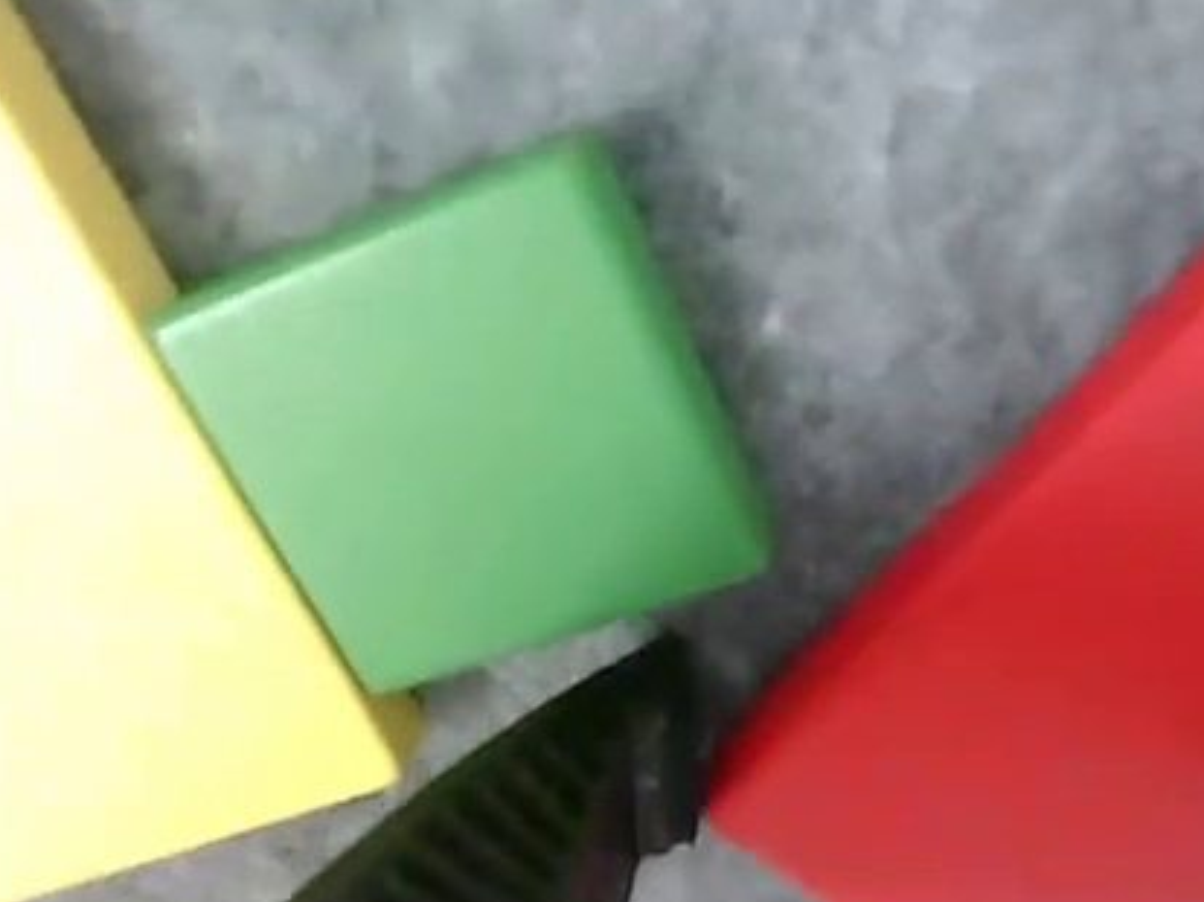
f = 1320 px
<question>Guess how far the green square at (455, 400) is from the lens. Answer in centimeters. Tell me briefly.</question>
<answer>Looks like 9.8 centimetres.</answer>
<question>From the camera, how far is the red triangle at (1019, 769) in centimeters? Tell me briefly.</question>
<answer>The red triangle at (1019, 769) sits about 11.2 centimetres away.</answer>
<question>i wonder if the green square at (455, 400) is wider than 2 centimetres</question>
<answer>yes</answer>
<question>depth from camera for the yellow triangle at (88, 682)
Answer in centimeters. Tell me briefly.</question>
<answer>11.1 centimetres from the camera.</answer>
